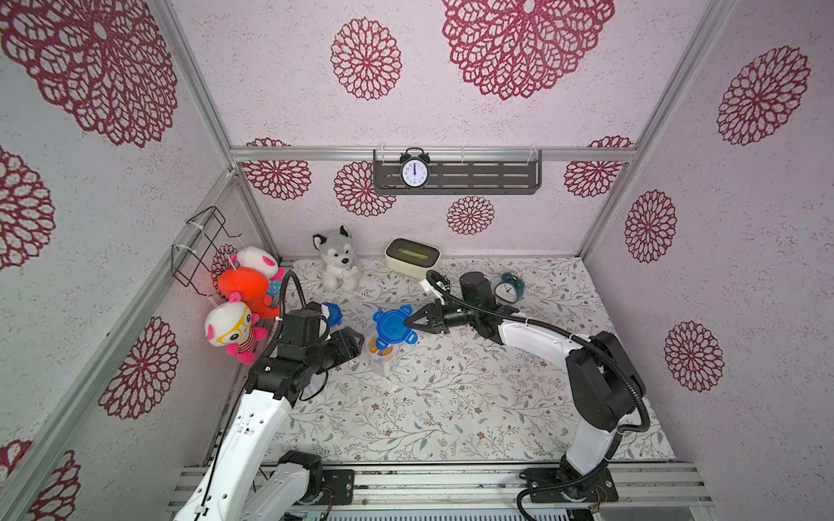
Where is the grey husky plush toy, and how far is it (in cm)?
(339, 252), 100.7 cm
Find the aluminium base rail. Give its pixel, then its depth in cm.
(671, 483), 77.2 cm
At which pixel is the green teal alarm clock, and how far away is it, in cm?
(509, 289), 107.5 cm
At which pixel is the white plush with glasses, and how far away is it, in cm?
(230, 324), 81.2 cm
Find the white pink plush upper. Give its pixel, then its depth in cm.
(247, 256), 95.7 cm
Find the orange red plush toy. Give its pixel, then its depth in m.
(249, 283), 0.907 m
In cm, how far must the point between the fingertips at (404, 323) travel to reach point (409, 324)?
1.8
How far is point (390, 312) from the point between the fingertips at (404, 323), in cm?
4.5
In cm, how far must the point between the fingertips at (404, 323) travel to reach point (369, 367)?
22.9
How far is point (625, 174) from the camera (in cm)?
99.5
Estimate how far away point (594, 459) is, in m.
0.599
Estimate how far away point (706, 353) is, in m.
0.757
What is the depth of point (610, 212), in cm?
109.4
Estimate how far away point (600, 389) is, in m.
0.487
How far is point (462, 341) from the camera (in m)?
1.012
